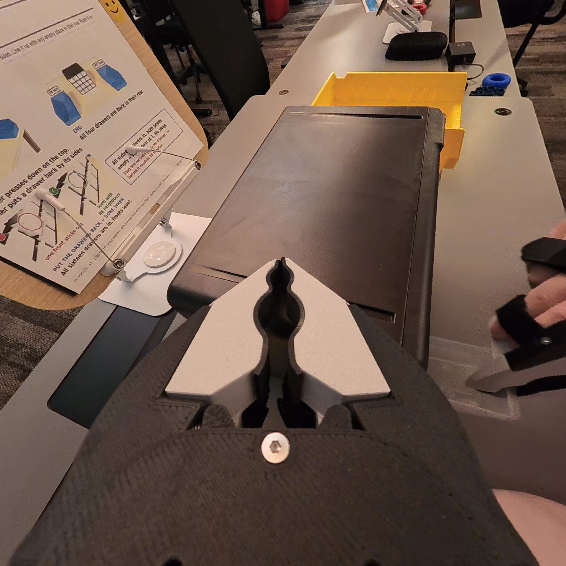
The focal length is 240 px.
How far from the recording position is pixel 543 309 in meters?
0.176

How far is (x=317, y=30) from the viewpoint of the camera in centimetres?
111.7

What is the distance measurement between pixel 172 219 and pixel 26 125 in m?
0.288

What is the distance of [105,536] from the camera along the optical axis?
4.0 cm

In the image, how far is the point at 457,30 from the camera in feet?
3.005

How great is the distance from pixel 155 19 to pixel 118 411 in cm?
343.3

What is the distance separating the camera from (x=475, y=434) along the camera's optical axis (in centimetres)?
26.7

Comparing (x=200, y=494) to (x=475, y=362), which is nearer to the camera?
(x=200, y=494)

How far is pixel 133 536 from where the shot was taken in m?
0.039

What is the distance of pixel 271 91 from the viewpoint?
2.803 ft

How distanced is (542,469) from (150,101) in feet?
2.062

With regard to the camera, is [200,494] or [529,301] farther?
[529,301]

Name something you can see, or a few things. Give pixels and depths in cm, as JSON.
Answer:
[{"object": "instruction sheet", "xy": [76, 153], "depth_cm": 25.5}, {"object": "grey desk", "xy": [490, 199], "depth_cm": 43.8}, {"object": "yellow bin", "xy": [398, 92], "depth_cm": 53.9}]

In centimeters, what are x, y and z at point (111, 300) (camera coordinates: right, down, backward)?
(-30.3, 3.2, -42.0)

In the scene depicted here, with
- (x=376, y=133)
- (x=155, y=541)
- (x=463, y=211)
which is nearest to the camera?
(x=155, y=541)

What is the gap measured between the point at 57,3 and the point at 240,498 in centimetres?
43.4

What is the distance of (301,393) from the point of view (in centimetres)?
7.7

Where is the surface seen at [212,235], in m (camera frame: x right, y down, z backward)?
(-0.052, -0.036, -0.176)
